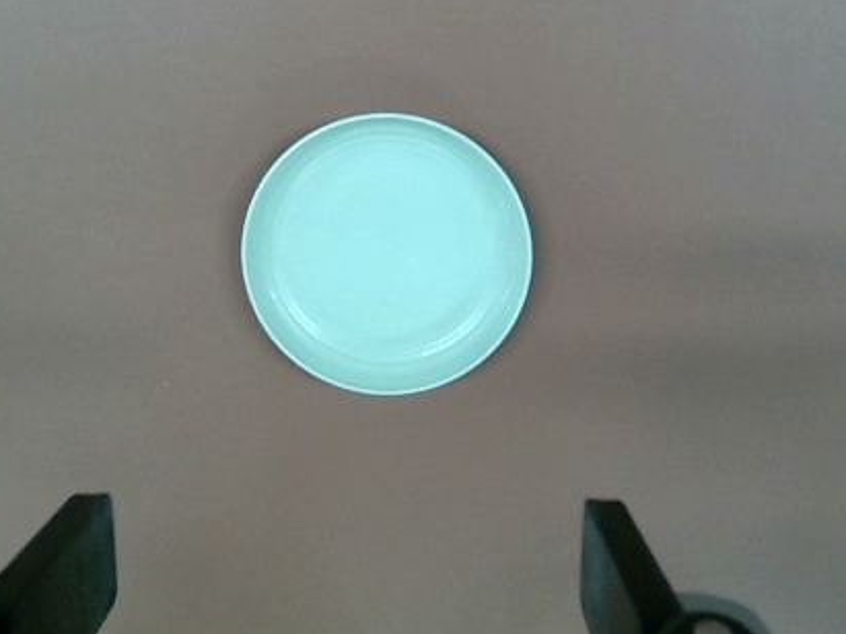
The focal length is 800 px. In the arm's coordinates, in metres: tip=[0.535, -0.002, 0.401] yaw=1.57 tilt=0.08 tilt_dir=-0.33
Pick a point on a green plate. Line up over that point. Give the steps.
Green plate: at (388, 233)
Going straight down, the gripper lands at: (401, 204)
Error right in the image ≈ -0.010 m
Error up in the image ≈ -0.021 m
Image right, in the arm's axes = (cos(yaw), sin(yaw)) = (cos(1.57), sin(1.57)) = (0.001, 1.000)
Image up, in the arm's axes = (-sin(yaw), cos(yaw)) = (-1.000, 0.001)
Move = error right × image right + error up × image up = -0.010 × (0.001, 1.000) + (-0.021) × (-1.000, 0.001) = (0.021, -0.010) m
New position = tip + move = (0.535, -0.002) + (0.021, -0.010) = (0.556, -0.012) m
Length of the move = √(0.021² + (-0.010)²) = 0.023 m
Lined up before the move (within 0.02 m)? 0.023 ≥ 0.02, so no
